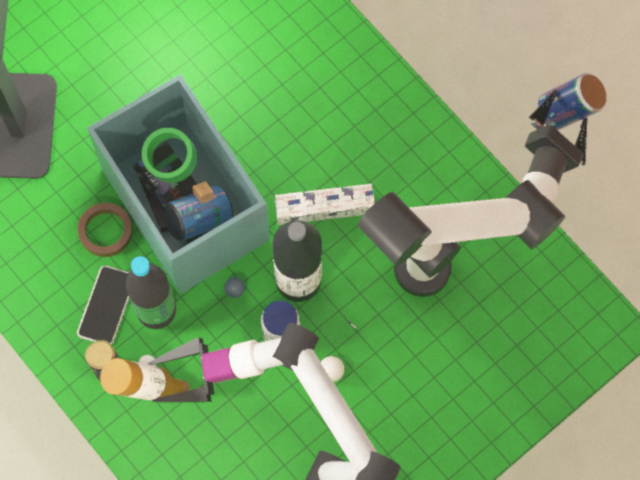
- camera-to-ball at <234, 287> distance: 2.98 m.
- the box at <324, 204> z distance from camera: 3.03 m.
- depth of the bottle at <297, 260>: 2.78 m.
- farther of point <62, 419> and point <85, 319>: Point <62, 419>.
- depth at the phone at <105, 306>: 3.00 m.
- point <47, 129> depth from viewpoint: 3.11 m.
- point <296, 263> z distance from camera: 2.79 m.
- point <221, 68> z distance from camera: 3.16 m.
